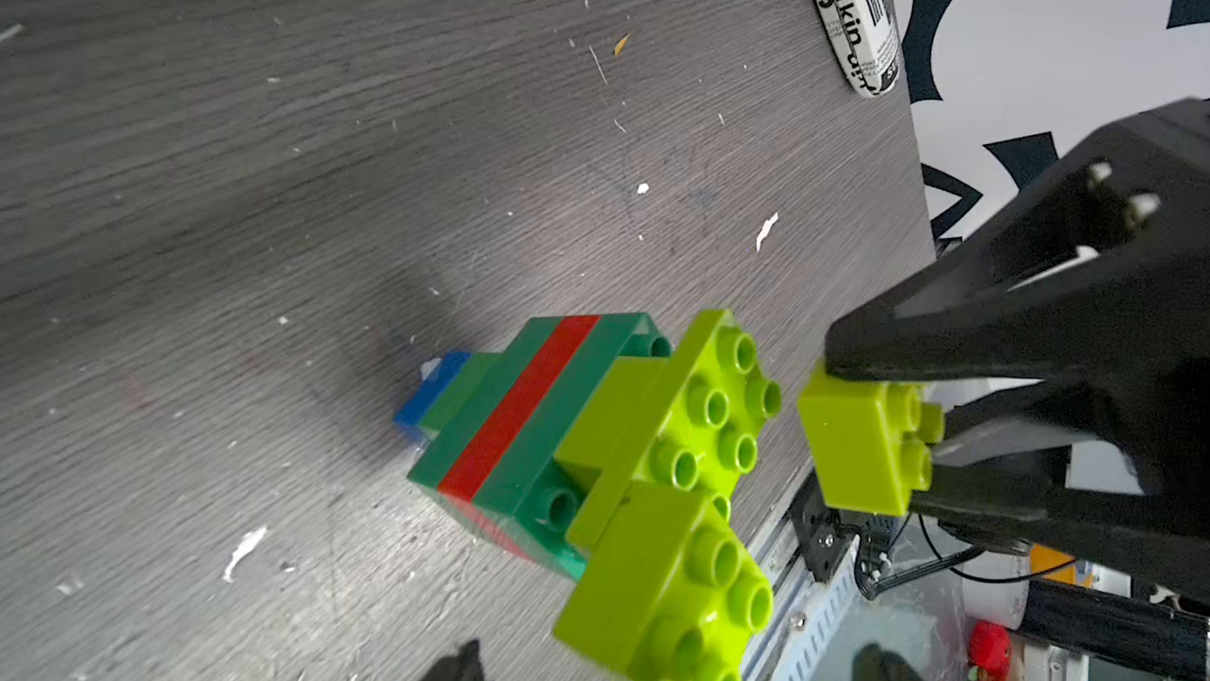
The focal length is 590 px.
Quick check: width of the square lime brick at pixel (863,435), in millimeters? No need to be exact.
=> 28
For the square lime brick at pixel (863,435) and the fitted lime top brick at pixel (667,616), which is farther from the camera?
=> square lime brick
